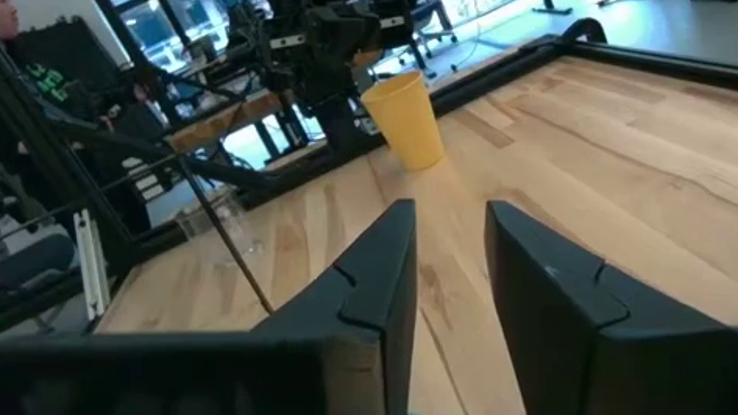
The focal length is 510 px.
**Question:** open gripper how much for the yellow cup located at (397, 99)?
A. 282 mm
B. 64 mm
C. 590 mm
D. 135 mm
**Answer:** B. 64 mm

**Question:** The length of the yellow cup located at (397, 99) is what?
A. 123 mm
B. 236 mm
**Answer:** A. 123 mm

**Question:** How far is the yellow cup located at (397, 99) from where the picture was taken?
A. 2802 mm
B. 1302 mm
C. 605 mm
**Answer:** C. 605 mm

